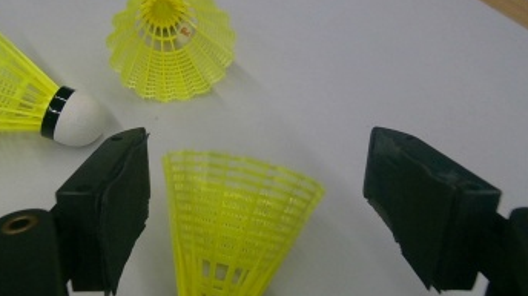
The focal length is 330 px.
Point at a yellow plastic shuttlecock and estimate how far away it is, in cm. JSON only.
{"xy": [243, 201], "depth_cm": 10.9}
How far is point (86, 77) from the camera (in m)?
0.194
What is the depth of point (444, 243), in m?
0.069
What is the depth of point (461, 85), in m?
0.226
